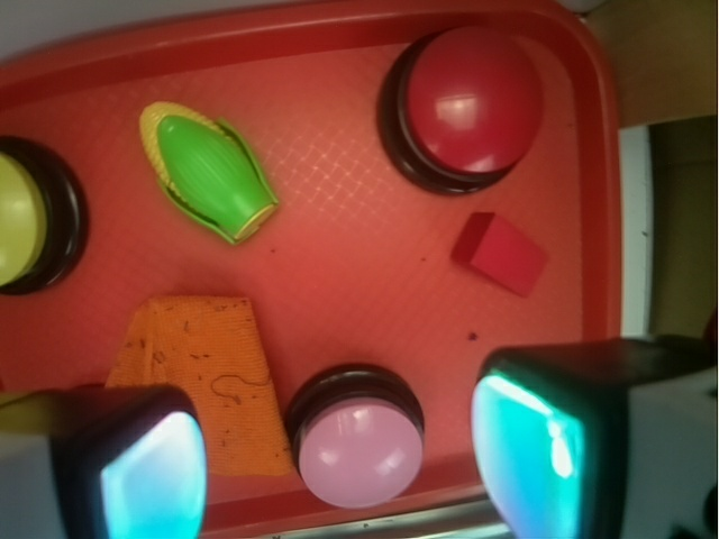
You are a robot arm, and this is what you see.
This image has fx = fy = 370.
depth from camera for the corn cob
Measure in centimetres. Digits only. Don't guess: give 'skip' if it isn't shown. 15.6
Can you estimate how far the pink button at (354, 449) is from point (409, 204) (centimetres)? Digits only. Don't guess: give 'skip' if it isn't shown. 13.6
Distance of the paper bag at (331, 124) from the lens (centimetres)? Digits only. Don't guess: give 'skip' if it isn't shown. skip
